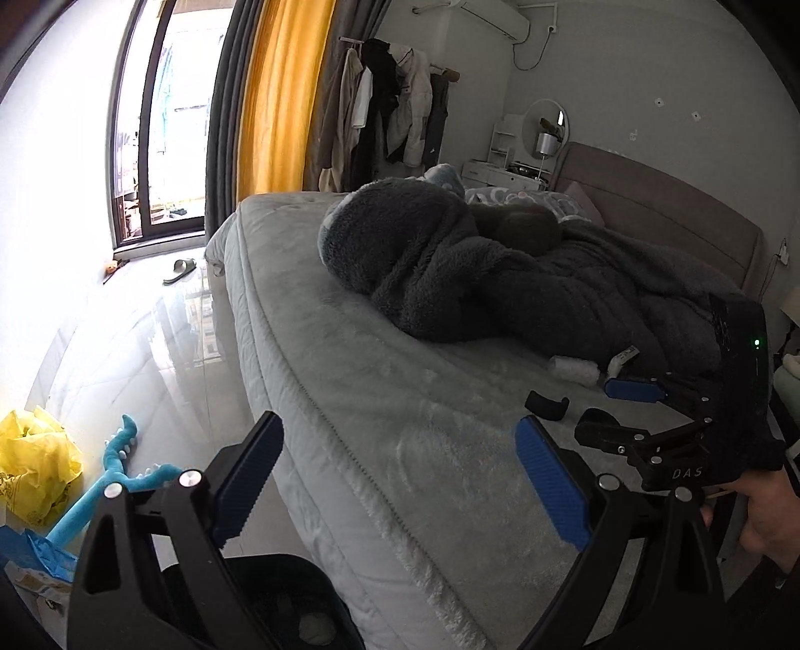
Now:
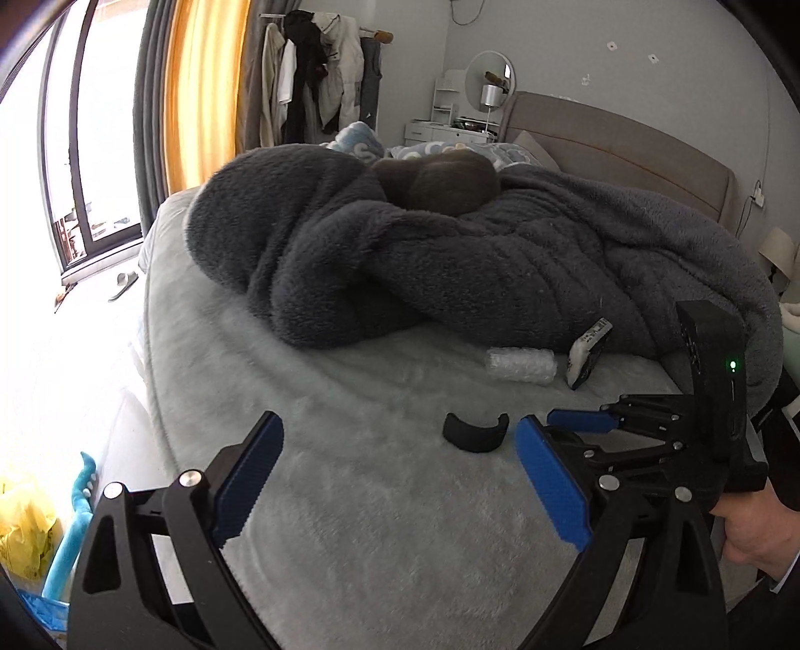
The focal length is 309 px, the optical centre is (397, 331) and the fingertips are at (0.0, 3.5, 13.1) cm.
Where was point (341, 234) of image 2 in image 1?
[471, 258]
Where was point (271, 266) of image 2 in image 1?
[404, 272]
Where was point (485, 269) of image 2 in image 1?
[556, 298]
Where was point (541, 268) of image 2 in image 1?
[592, 303]
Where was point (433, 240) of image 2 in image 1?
[525, 272]
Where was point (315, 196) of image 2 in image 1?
[441, 226]
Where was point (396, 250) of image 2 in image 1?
[503, 275]
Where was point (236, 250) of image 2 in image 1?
[376, 254]
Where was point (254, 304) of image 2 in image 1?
[384, 299]
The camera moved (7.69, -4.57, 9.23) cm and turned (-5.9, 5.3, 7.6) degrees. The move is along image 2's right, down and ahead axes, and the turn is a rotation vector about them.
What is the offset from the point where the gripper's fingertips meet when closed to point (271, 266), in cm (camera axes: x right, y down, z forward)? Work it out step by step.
Same point in image 1: (404, 272)
Lens distortion: too large to triangulate
Depth by eye ~ 25.5 cm
Right of the camera ~ -11.3 cm
Down from the camera ~ -5.8 cm
From the fingertips = (right, down, depth) - fingertips = (-11.3, -5.8, 25.5) - (0.0, 3.5, 13.1) = (-11.3, -9.3, 12.4) cm
Would closing now pinch that exact spot? no
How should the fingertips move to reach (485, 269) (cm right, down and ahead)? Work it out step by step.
Same point in image 1: (556, 298)
Lens distortion: too large to triangulate
Depth by eye ~ 26.2 cm
Right of the camera ~ 7.8 cm
Down from the camera ~ -5.5 cm
From the fingertips = (right, down, depth) - fingertips = (7.8, -5.5, 26.2) - (0.0, 3.5, 13.1) = (7.8, -9.0, 13.1) cm
Would closing now pinch that exact spot? no
